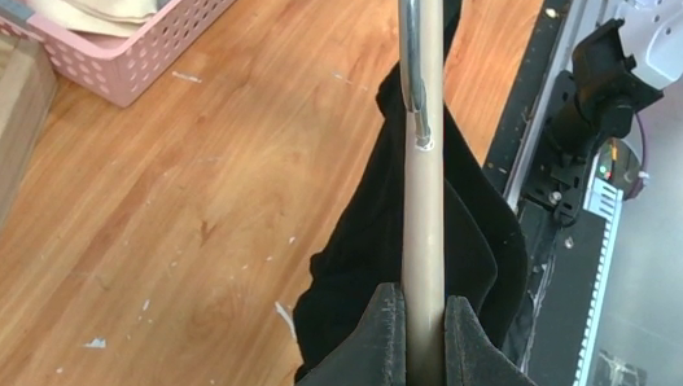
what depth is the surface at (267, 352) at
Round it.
Roughly 0.45 meters.

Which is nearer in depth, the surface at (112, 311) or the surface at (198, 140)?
The surface at (112, 311).

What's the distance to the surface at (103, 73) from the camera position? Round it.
Roughly 0.48 meters.

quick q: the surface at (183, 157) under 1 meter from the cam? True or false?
True.

